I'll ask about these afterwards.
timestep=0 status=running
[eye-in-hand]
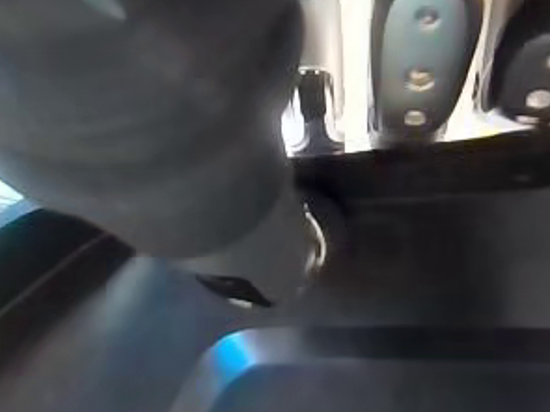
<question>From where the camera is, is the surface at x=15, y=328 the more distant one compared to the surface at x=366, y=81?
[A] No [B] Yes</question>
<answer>[B] Yes</answer>
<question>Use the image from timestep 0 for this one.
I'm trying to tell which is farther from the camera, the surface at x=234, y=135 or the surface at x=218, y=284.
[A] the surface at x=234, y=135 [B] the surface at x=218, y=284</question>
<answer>[B] the surface at x=218, y=284</answer>
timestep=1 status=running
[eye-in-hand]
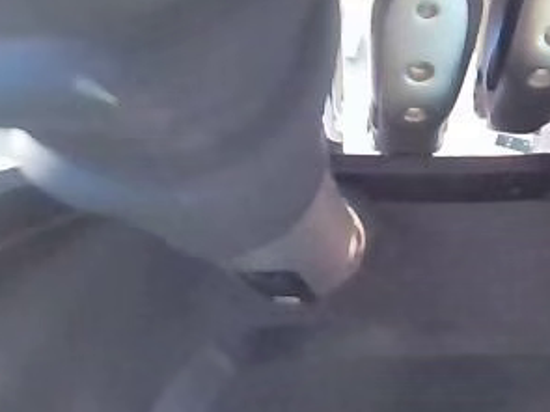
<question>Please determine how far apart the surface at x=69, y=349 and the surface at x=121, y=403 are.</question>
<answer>1.1cm.</answer>
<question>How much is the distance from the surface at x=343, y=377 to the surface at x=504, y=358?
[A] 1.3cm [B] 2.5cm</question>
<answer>[B] 2.5cm</answer>
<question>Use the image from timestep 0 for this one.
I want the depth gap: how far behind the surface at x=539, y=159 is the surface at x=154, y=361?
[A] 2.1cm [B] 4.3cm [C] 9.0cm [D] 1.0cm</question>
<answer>[B] 4.3cm</answer>
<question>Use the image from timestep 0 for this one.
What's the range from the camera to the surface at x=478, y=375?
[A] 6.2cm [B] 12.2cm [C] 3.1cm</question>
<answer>[B] 12.2cm</answer>
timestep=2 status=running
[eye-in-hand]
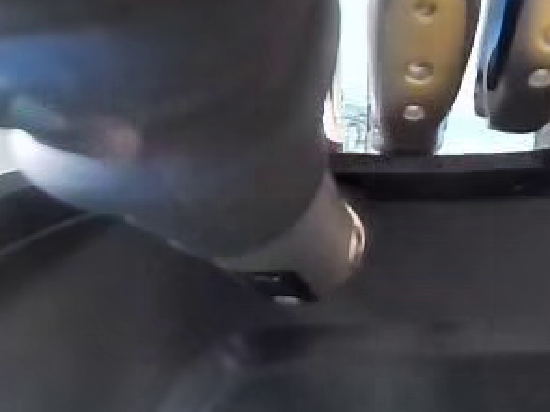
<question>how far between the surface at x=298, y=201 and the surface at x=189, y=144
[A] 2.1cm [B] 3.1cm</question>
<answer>[A] 2.1cm</answer>
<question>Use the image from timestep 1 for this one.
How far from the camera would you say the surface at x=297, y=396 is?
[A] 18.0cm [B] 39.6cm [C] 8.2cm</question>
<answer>[C] 8.2cm</answer>
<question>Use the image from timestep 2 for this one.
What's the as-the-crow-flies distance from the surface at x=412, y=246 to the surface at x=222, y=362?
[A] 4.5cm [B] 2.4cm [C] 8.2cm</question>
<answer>[A] 4.5cm</answer>
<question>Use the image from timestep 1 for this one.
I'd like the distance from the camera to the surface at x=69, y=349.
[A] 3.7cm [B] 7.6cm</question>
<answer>[B] 7.6cm</answer>
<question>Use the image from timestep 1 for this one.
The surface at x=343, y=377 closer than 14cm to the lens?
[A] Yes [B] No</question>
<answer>[A] Yes</answer>
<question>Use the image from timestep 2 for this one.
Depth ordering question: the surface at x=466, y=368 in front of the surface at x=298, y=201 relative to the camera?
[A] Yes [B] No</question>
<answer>[B] No</answer>
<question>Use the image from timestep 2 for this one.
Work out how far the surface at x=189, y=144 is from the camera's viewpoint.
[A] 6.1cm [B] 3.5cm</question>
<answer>[A] 6.1cm</answer>
